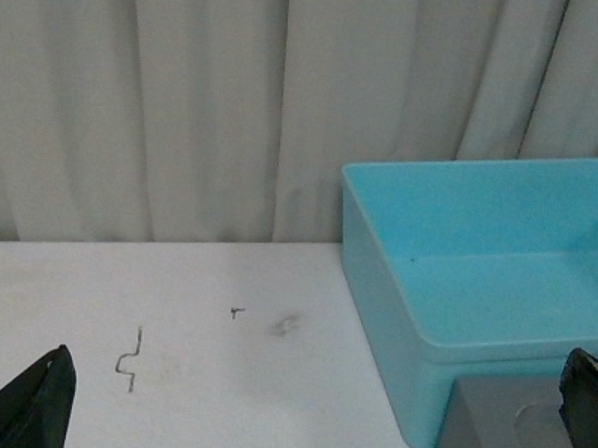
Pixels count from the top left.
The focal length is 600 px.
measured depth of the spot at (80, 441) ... 38.7 centimeters.
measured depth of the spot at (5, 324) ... 48.1 centimeters.
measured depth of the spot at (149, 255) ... 57.6 centimeters.
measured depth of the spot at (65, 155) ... 51.9 centimeters.
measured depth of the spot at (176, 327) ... 49.1 centimeters.
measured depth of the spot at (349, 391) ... 44.0 centimeters.
